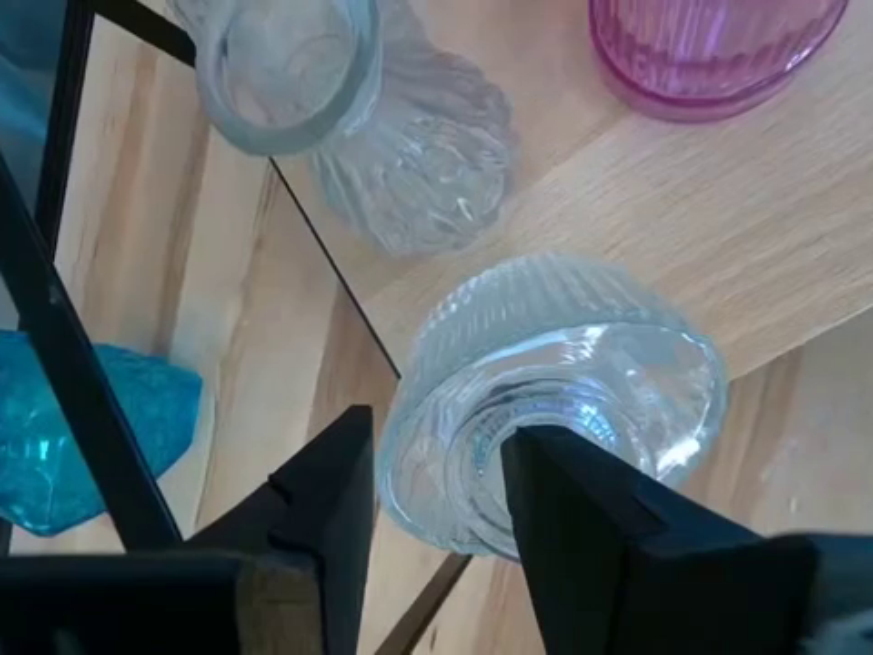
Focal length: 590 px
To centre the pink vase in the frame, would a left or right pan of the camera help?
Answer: right
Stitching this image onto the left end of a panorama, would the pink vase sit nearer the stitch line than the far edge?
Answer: yes
